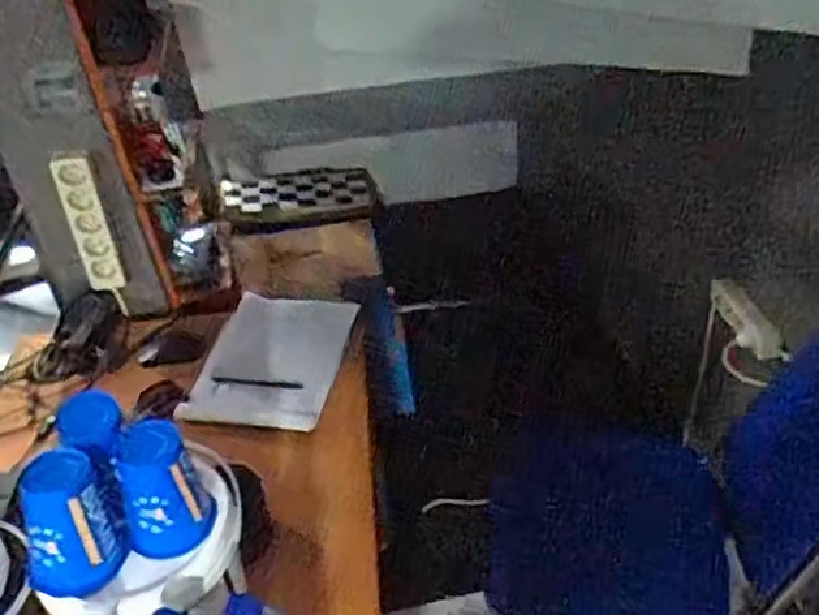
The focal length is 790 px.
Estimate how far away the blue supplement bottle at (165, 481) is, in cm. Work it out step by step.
Edges: (150, 419), (177, 557)
True size ≈ 13.9 cm
Size in pixels = sqrt((177 - 150)^2 + (557 - 419)^2) = 141 px
Depth = focal length * true size / size in pixels = 790 * 13.9 / 141 = 77.9 cm
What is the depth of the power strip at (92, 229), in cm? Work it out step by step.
Edges: (66, 153), (111, 290)
True size ≈ 26.5 cm
Size in pixels = sqrt((111 - 66)^2 + (290 - 153)^2) = 144 px
Depth = focal length * true size / size in pixels = 790 * 26.5 / 144 = 145.4 cm
